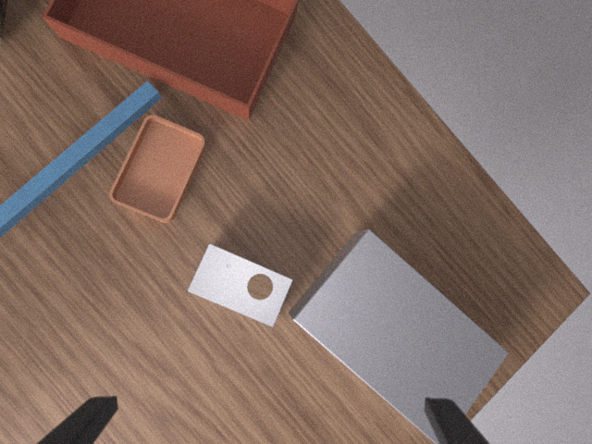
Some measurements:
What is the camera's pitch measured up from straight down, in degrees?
9
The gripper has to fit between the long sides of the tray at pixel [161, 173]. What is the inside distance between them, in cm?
5.5
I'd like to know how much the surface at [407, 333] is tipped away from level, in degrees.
0
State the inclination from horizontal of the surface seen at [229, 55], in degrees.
0
